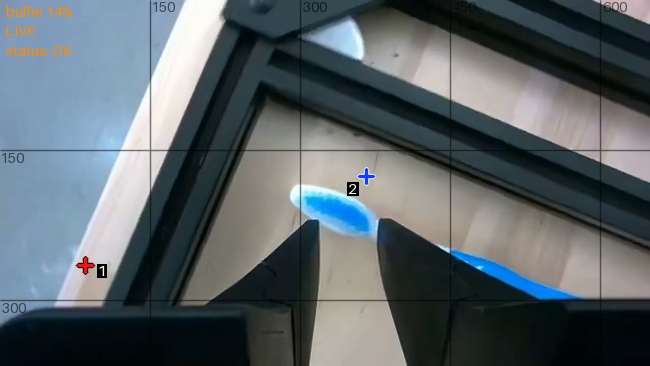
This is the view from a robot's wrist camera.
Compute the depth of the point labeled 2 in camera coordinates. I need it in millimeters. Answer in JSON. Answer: {"value_mm": 136}
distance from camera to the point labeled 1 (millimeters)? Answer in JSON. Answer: {"value_mm": 129}
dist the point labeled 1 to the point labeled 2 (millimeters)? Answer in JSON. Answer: {"value_mm": 118}
